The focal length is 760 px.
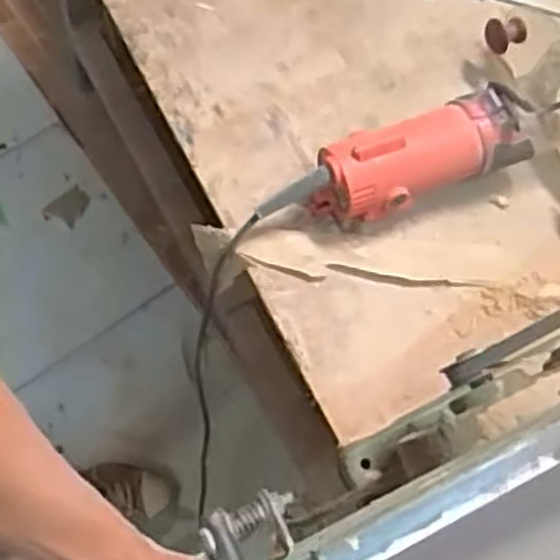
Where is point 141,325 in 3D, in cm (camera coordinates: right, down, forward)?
(-24.5, 7.6, 134.9)

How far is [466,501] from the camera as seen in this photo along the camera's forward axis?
14.17 inches

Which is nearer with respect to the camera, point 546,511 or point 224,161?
point 546,511

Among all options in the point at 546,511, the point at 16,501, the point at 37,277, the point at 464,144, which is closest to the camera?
the point at 546,511

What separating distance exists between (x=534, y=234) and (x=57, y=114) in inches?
39.34

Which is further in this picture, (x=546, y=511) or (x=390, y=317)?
(x=390, y=317)

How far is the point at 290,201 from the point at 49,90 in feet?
3.119

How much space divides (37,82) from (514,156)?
1.047 metres

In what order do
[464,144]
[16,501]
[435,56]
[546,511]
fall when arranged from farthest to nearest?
[435,56] → [464,144] → [16,501] → [546,511]

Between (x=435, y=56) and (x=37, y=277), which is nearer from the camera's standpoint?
(x=435, y=56)

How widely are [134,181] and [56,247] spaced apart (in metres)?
0.185

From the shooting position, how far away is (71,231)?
1.379m

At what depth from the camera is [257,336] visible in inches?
44.83

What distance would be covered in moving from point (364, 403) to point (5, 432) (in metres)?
0.308

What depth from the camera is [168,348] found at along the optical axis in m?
1.338

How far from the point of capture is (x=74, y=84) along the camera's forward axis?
1.417 metres

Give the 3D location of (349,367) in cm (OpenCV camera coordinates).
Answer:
(5.5, 6.9, 65.1)

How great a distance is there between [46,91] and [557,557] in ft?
4.275

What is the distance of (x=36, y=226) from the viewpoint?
136.9cm

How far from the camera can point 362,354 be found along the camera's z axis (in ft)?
2.153

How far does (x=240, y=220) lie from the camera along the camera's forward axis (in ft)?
2.239

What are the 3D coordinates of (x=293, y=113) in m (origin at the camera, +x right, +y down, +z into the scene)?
(0.012, -0.160, 0.717)

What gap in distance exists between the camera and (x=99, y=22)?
3.774 ft
